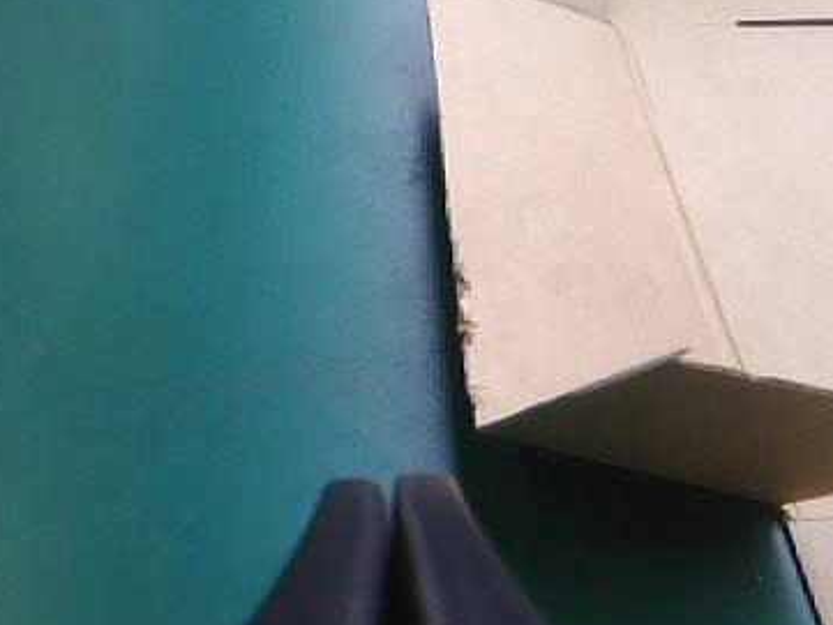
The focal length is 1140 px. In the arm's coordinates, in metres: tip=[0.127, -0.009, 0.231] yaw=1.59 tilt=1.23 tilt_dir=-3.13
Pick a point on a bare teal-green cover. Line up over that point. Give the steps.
Bare teal-green cover: at (47, 273)
Spot straight below the gripper: below the picture
Offset right in the picture ≈ -0.117 m
Offset up in the picture ≈ 0.241 m
Picture right, in the arm's axes = (cos(yaw), sin(yaw)) = (cos(1.59), sin(1.59)) = (-0.019, 1.000)
Picture up, in the arm's axes = (-sin(yaw), cos(yaw)) = (-1.000, -0.019)
Move = offset right × picture right + offset up × picture up = -0.117 × (-0.019, 1.000) + 0.241 × (-1.000, -0.019) = (-0.239, -0.122) m
New position = tip + move = (0.127, -0.009) + (-0.239, -0.122) = (-0.112, -0.131) m
Length of the move = √((-0.239)² + (-0.122)²) = 0.268 m
Already lined up (within 0.02 m)? 0.268 ≥ 0.02, so no
